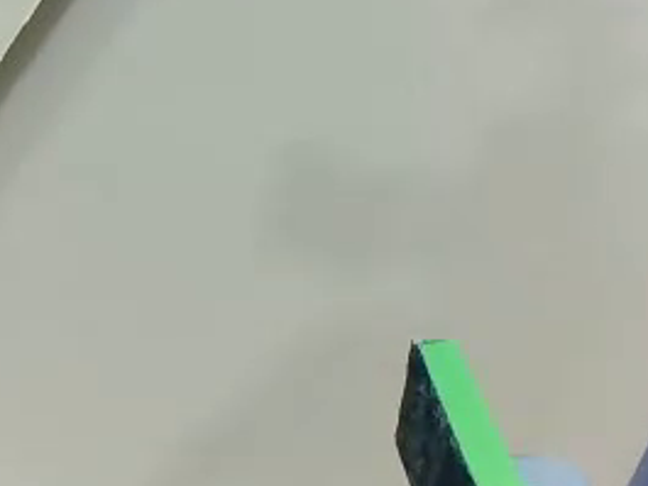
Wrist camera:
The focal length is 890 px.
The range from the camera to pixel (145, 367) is 0.363 metres.
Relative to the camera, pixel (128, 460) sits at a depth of 0.361 metres.
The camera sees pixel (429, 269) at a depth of 0.390 metres.
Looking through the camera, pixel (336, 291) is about 0.381 metres away.
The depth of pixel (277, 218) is 0.375 metres.
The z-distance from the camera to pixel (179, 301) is 0.366 metres.
